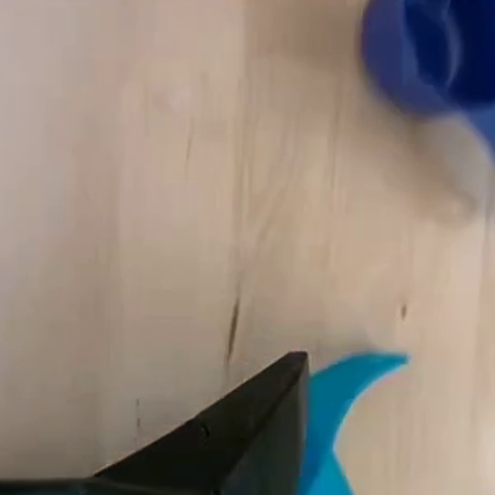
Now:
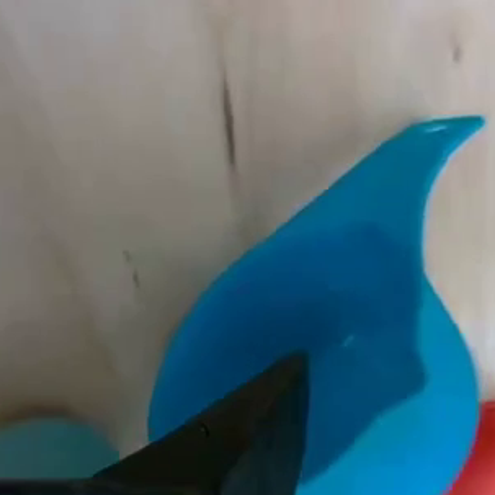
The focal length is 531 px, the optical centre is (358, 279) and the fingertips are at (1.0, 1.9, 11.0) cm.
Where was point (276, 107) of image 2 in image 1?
[269, 321]
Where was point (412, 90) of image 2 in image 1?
[365, 332]
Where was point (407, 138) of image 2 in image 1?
[353, 363]
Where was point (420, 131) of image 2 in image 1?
[363, 360]
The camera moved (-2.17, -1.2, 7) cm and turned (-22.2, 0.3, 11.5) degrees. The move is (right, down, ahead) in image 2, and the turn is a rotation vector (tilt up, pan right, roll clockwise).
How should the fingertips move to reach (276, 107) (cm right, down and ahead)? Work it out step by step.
Match in image 1: (269, 321)
Lens distortion: small
With the camera's turn undone = (269, 321) rotated by (22.2, -0.3, -11.5) degrees = (252, 130)
Shift in x = 252 - 276 = -24 px
Pixels from centre = 252 - 358 = -106 px
Depth = (focal length * move right - pixels from centre * move ahead) / shift = (531 * (-2.17) - (-106) * 7) / (-24) = (-1152.27 - (-742)) / (-24) = -410.27 / (-24) = 17.1 cm
Right of the camera = (x - centre x) * depth / focal length = (276 - 358) * 17.1 / 531 = -2.6 cm
Down from the camera = (y - centre y) * depth / focal length = (107 - 279) * 17.1 / 531 = -5.5 cm
Offset = (right, down, depth) - fingertips = (-2.6, -5.5, 17.1) - (1.0, 1.9, 11.0) = (-3.6, -7.4, 6.1) cm
Between the fingers? no
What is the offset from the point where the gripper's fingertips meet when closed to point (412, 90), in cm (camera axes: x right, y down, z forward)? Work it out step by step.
Match in image 1: (365, 332)
Lens distortion: small
With the camera's turn undone = (365, 332) rotated by (22.2, -0.3, -11.5) degrees = (352, 121)
Shift in x = 352 - 412 = -60 px
Pixels from centre = 352 - 358 = -6 px
Depth = (focal length * move right - pixels from centre * move ahead) / shift = (531 * (-2.17) - (-6) * 7) / (-60) = (-1152.27 - (-42)) / (-60) = -1110.27 / (-60) = 18.5 cm
Right of the camera = (x - centre x) * depth / focal length = (412 - 358) * 18.5 / 531 = 1.9 cm
Down from the camera = (y - centre y) * depth / focal length = (90 - 279) * 18.5 / 531 = -6.6 cm
Offset = (right, down, depth) - fingertips = (1.9, -6.6, 18.5) - (1.0, 1.9, 11.0) = (0.9, -8.5, 7.5) cm
Between the fingers? no
